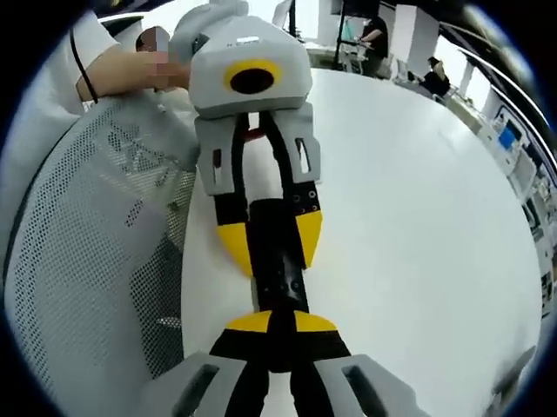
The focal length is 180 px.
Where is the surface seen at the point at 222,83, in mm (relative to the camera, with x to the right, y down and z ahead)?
(-31, -77, 76)

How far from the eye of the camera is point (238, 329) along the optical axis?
0.253ft

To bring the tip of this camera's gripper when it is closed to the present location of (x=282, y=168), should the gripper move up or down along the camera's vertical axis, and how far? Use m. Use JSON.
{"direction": "up", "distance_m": 0.097}

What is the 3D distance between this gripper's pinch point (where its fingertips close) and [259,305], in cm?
2.7

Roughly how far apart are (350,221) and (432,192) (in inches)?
6.43

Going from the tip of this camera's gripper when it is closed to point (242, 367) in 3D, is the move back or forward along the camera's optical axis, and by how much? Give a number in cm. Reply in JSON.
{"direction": "back", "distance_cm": 7.9}

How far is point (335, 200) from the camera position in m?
0.192

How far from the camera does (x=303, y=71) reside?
77 millimetres

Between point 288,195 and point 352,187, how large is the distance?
0.107 meters

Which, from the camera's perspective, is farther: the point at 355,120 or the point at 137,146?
the point at 355,120

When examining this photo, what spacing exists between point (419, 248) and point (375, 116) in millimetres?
299

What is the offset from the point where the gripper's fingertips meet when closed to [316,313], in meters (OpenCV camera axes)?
(0.019, 0.019, 0.008)

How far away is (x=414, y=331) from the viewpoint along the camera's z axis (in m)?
0.117

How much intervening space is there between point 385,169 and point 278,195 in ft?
0.521

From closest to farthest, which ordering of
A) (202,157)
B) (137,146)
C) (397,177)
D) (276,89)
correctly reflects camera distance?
1. (276,89)
2. (202,157)
3. (137,146)
4. (397,177)

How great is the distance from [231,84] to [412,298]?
0.732ft

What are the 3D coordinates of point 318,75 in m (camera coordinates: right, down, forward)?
(0.132, -0.503, 0.465)

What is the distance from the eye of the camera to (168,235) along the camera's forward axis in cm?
22.0

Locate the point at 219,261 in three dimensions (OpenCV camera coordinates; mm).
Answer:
(-54, 35, 158)

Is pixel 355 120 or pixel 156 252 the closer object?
pixel 156 252

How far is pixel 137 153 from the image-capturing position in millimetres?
176

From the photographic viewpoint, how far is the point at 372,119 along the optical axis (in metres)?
0.298

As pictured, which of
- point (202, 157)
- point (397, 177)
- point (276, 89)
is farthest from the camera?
point (397, 177)

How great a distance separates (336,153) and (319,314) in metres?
0.203

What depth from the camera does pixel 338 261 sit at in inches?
6.20

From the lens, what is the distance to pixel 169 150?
217 mm

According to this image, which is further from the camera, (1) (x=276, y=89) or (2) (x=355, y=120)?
(2) (x=355, y=120)
